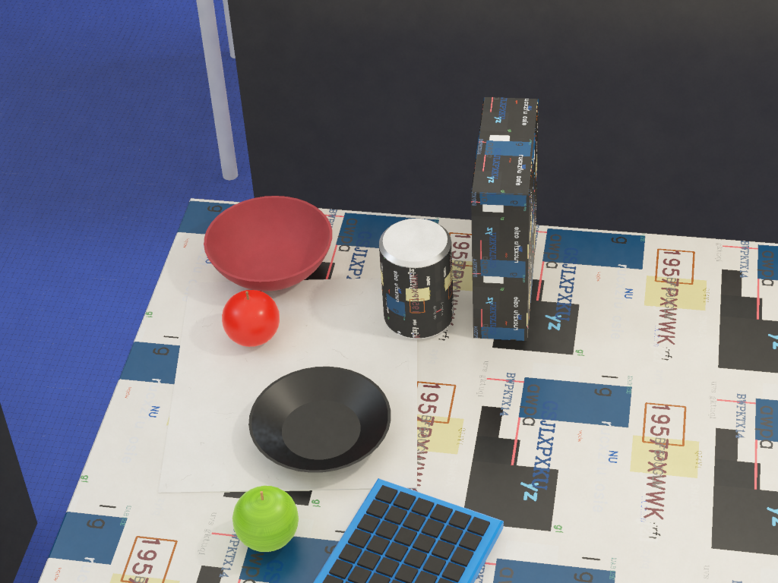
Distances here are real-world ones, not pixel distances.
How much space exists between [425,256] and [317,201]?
0.612 meters

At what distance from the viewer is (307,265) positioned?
5.909ft

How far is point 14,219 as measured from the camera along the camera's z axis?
2938 mm

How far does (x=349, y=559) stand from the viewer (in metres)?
1.495

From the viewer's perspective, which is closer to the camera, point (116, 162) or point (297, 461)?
point (297, 461)

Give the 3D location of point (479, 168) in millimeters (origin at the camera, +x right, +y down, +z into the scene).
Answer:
(89, -121, 1607)

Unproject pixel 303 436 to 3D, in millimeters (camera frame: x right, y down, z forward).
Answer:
(-85, 143, 1624)

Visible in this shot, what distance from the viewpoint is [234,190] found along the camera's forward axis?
9.737 feet

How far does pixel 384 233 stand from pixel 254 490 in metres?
0.317

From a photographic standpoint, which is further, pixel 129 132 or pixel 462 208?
pixel 129 132

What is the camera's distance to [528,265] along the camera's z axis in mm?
1638

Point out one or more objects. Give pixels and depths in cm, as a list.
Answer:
- plate (320, 419): 163.9 cm
- can (416, 278): 165.5 cm

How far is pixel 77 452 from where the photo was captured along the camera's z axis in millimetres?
2526

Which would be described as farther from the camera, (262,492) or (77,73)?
(77,73)

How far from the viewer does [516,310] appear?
168.3cm

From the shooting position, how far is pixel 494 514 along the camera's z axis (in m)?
1.548

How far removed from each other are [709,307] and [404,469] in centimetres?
38.7

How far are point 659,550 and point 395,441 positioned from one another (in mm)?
281
